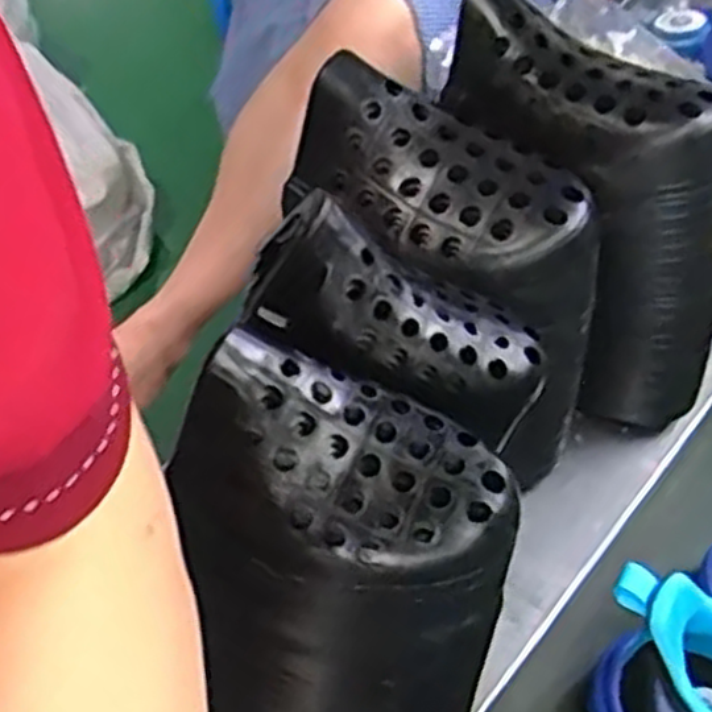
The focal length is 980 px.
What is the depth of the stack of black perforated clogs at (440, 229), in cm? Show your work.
Endpoints: (323, 67), (578, 395)
Actual size: about 22.1 cm
Apparent size = sqrt((578 - 323)^2 + (395 - 67)^2) = 415 px
Distance = focal length * actual size / apparent size = 980 * 22.1 / 415 = 52.2 cm
